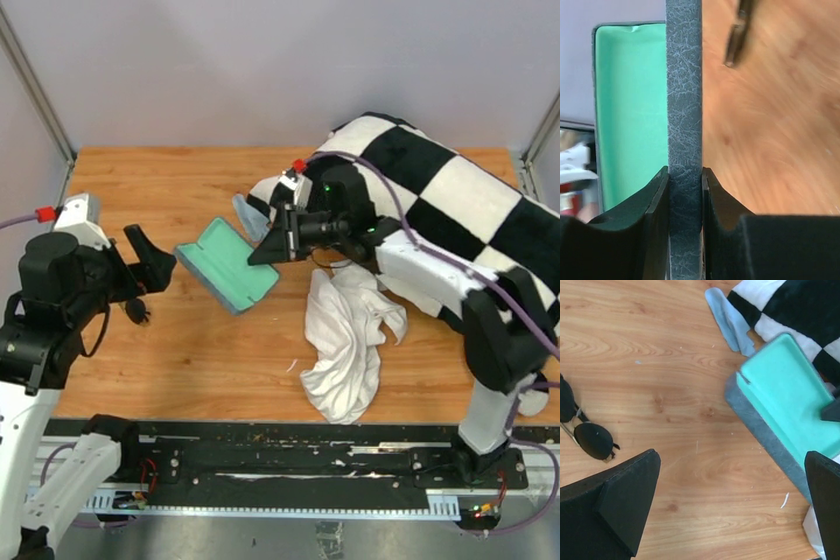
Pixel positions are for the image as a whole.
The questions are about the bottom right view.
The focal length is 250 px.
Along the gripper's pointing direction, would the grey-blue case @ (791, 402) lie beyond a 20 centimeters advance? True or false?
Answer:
False
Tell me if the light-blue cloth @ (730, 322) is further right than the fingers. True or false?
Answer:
False
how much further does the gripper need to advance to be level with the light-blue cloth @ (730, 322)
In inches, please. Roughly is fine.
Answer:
Roughly 15 inches
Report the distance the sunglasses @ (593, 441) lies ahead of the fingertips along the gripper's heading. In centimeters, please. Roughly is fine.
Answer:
Roughly 12 centimeters
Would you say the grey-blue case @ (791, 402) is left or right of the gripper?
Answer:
Right
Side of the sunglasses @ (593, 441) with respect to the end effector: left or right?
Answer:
Left
